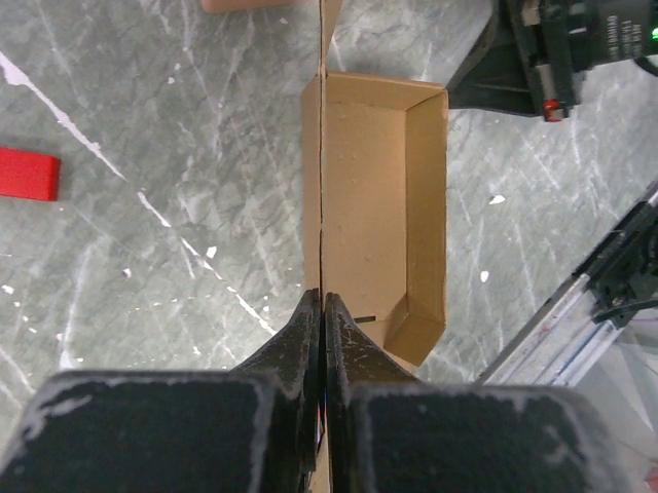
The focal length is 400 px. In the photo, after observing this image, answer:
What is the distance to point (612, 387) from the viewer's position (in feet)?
1.553

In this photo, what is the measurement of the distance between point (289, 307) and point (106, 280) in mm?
131

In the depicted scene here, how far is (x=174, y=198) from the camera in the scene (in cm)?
28.3

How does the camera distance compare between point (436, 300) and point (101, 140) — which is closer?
point (101, 140)

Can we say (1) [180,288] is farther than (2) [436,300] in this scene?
No

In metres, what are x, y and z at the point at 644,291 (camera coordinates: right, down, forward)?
(0.333, 0.044, 0.419)

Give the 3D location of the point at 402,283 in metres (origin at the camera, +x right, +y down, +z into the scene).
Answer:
(0.063, 0.030, 0.342)

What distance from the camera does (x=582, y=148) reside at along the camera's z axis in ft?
1.295

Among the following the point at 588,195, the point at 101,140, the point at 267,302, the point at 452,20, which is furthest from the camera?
the point at 588,195

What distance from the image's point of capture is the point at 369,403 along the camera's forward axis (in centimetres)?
3.3

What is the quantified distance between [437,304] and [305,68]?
20.8 cm

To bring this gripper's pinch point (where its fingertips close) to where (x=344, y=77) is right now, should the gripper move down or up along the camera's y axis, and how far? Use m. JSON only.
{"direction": "up", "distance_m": 0.133}

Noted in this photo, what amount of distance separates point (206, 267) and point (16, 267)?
0.387 feet

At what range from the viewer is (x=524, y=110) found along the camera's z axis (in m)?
0.268

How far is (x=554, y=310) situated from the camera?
404 millimetres

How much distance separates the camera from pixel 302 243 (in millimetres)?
315

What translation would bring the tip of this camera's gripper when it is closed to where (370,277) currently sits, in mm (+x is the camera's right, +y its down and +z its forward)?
(34, 5, 181)

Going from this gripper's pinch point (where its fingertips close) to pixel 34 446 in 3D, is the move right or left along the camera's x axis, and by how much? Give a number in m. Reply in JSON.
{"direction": "left", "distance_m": 0.024}

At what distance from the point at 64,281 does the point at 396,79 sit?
0.862ft

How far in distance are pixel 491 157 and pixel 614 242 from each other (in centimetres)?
18.0

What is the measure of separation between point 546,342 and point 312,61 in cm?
34.7

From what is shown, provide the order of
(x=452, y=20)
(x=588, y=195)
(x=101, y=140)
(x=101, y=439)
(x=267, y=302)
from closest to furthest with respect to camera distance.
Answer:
1. (x=101, y=439)
2. (x=101, y=140)
3. (x=267, y=302)
4. (x=452, y=20)
5. (x=588, y=195)

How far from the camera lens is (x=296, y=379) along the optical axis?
2.90 inches

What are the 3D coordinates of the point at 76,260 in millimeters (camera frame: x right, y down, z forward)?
(-169, 7, 267)

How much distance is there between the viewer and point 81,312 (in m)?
0.271

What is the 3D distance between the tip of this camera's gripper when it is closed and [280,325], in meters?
0.176
